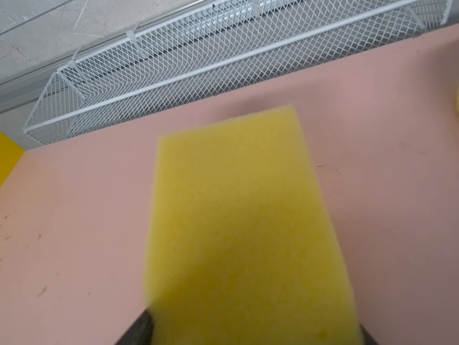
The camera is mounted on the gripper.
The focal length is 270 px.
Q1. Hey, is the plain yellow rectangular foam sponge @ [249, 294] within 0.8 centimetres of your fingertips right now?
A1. nope

